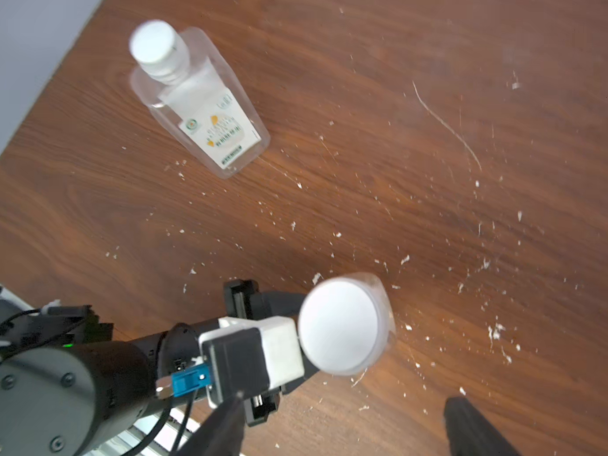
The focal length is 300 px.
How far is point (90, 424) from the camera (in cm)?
15.7
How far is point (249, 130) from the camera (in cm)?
34.9
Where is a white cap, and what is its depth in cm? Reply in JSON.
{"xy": [156, 45], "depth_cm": 24.0}
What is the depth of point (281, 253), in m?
0.363
